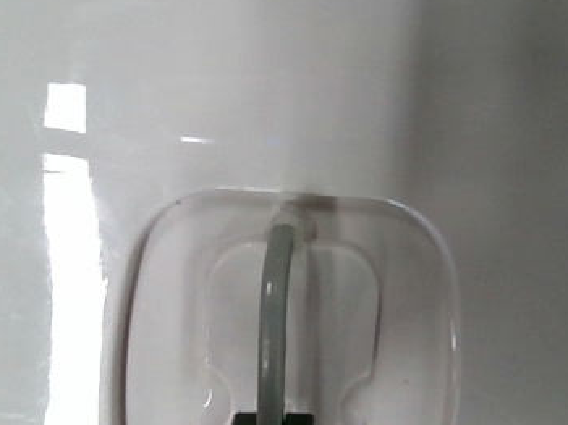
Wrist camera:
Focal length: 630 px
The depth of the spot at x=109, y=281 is 22.1 cm.
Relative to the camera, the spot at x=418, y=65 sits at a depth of 20.9 cm.
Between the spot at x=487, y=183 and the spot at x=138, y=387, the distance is 14.5 cm.
